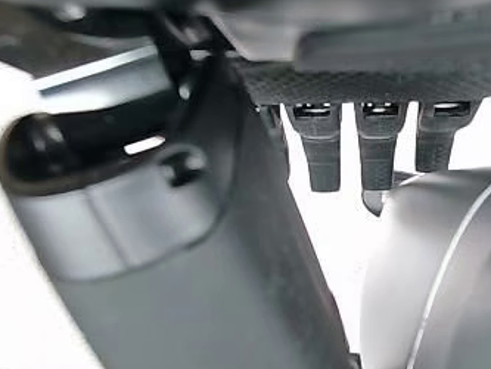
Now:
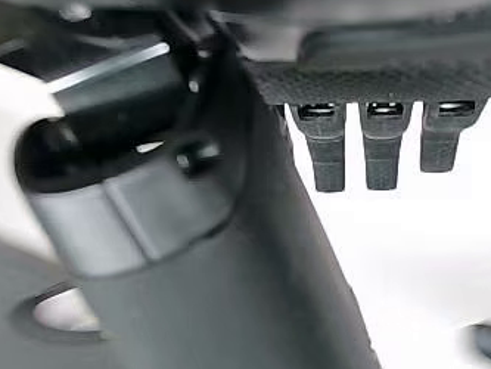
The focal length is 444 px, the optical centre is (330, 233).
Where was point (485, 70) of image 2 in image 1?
on the gripper
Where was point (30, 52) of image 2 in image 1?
on the gripper
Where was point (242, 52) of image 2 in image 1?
on the gripper
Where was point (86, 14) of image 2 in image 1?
on the gripper
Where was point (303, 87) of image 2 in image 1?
on the gripper
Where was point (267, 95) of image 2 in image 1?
on the gripper
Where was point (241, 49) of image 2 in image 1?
on the gripper
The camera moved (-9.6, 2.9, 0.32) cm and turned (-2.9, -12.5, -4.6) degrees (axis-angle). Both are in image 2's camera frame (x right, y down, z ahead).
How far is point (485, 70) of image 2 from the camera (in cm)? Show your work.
Same point in image 1: it moves with the camera, so can't triangulate
Estimated depth ≈ 6.8 cm
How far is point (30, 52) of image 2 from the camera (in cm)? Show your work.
Same point in image 1: it moves with the camera, so can't triangulate
Estimated depth ≈ 5.4 cm
